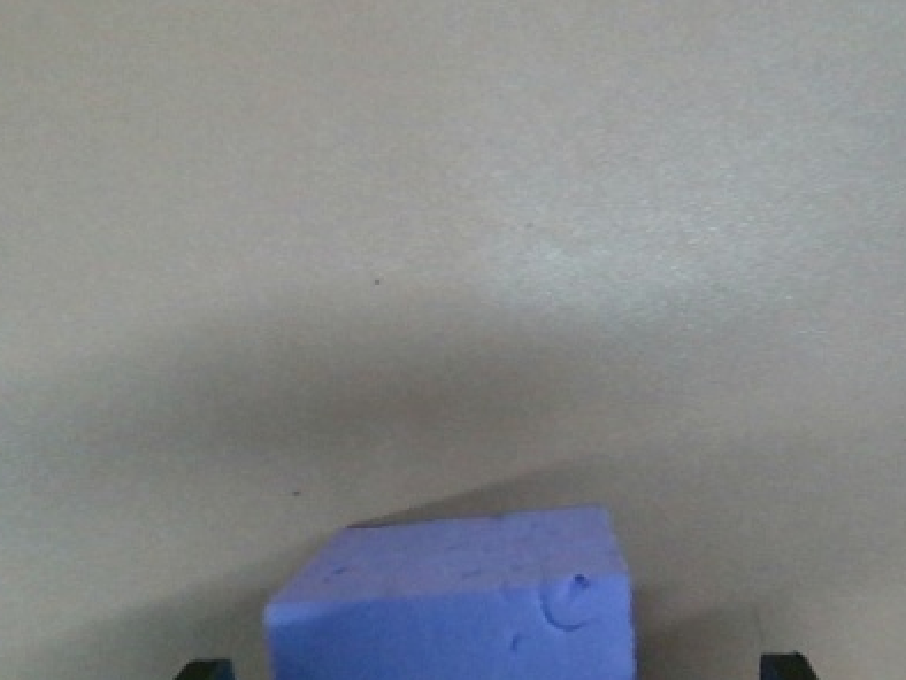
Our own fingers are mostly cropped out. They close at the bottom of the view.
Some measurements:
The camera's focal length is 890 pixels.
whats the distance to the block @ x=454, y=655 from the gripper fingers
1.2 cm
